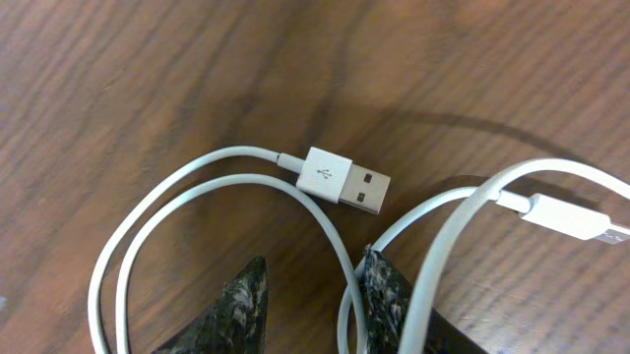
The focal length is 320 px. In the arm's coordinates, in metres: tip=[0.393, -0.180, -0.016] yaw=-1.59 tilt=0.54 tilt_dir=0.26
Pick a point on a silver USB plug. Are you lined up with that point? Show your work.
Silver USB plug: pixel (366, 185)
Where the gripper would land: (313, 288)
Error right in the picture ≈ 0.016 m
Error up in the picture ≈ 0.031 m
Picture right, in the arm's axes = (cos(yaw), sin(yaw)) = (cos(-1.59), sin(-1.59)) = (-0.019, -1.000)
Picture up, in the arm's axes = (-sin(yaw), cos(yaw)) = (1.000, -0.019)
Move = error right · picture right + error up · picture up = 0.016 · (-0.019, -1.000) + 0.031 · (1.000, -0.019) = (0.031, -0.017) m
Goal = tip + move = (0.393, -0.180) + (0.031, -0.017) = (0.424, -0.197) m
Distance to move = √(0.031² + (-0.017)²) = 0.035 m
Lined up (within 0.02 m)? 0.035 ≥ 0.02, so no
